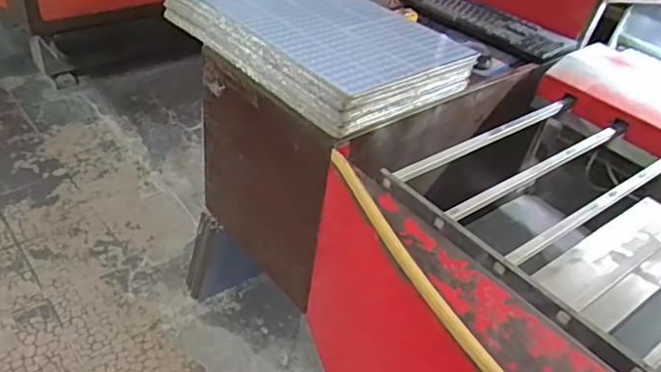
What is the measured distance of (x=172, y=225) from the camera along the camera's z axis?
6.765ft

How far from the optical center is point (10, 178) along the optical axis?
2193mm

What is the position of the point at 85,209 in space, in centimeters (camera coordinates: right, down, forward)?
(-98.4, 9.4, 210.0)

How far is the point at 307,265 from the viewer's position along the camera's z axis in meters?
1.130

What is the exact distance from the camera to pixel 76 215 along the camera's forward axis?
2073 mm

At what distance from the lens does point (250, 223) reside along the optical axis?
126.0 centimetres

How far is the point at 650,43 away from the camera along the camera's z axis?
1607 millimetres

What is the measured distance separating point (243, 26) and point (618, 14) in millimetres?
1103

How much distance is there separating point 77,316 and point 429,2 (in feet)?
4.728

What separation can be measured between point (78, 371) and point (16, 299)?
1.249 ft

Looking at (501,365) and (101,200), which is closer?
(501,365)

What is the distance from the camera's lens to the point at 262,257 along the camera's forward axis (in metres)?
1.257

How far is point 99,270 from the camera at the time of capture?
1.868 m

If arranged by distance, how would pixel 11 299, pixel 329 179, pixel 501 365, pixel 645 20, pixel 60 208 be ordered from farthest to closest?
pixel 60 208
pixel 11 299
pixel 645 20
pixel 329 179
pixel 501 365

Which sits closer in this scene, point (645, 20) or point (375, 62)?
point (375, 62)

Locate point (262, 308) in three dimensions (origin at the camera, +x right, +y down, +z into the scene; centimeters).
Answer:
(-23.1, 41.1, 180.5)

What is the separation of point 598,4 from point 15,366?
1865 millimetres

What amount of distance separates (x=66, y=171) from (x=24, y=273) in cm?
61.5

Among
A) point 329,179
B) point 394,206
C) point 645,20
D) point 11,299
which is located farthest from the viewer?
point 11,299

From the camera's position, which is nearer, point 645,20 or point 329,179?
point 329,179

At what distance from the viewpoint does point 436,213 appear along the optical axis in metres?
0.854

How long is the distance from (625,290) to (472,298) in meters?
0.341

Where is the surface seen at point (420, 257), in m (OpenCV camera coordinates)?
(0.120, 0.098, 0.755)
